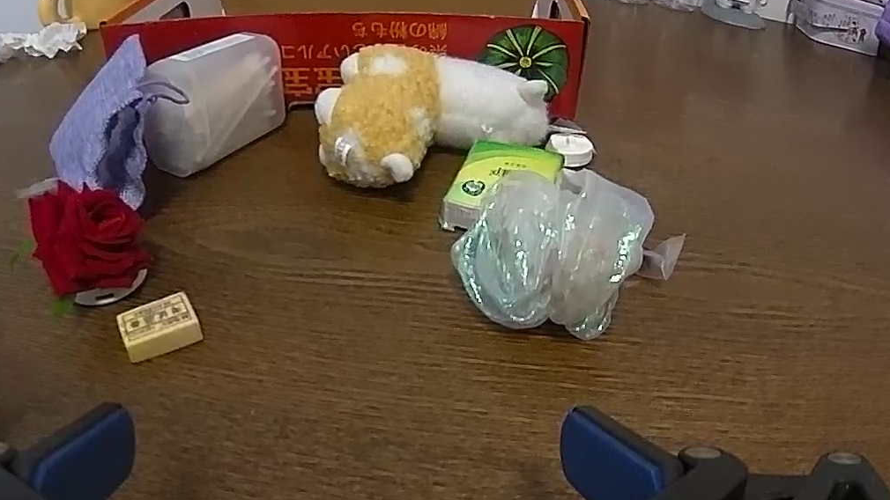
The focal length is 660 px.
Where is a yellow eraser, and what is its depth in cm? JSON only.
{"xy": [159, 325], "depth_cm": 25.2}
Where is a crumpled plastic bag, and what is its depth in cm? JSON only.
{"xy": [551, 258], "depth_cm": 22.3}
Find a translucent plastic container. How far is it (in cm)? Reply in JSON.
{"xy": [216, 108], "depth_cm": 35.9}
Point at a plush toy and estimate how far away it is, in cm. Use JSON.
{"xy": [401, 113], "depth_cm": 32.1}
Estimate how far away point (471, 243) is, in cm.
25.6
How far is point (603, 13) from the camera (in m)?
0.63
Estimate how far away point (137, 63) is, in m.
0.34
